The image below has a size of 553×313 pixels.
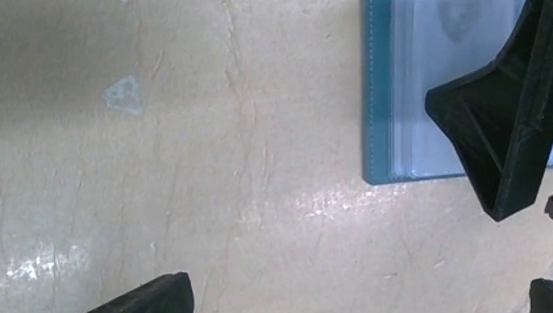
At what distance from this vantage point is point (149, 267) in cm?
29.1

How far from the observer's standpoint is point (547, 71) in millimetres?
169

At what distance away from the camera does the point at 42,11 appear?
26.1cm

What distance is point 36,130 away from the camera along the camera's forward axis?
0.270 meters

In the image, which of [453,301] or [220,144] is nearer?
[220,144]

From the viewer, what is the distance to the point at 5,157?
0.271 metres

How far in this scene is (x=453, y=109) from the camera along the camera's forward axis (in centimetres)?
25.0

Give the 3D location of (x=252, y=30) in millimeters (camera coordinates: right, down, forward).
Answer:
(-10, -58, 274)

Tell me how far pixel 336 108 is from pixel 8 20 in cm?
14.4

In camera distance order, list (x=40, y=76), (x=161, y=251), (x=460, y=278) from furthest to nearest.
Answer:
(x=460, y=278) → (x=161, y=251) → (x=40, y=76)

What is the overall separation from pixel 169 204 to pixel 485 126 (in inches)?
6.04

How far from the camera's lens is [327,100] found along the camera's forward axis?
0.286m

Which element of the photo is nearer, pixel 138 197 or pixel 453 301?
pixel 138 197

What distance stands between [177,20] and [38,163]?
88 mm

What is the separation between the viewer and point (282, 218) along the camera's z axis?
11.65 inches

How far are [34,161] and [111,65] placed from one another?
0.054 meters

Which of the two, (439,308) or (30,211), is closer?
(30,211)

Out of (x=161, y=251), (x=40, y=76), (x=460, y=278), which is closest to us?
(x=40, y=76)

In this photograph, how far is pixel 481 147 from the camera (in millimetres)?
235

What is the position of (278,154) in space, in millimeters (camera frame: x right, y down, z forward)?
(2, -1, 288)

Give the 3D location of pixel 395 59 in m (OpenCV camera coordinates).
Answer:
(0.060, -0.048, 0.280)

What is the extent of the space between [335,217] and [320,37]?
0.093m

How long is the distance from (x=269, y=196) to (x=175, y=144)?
0.169 feet
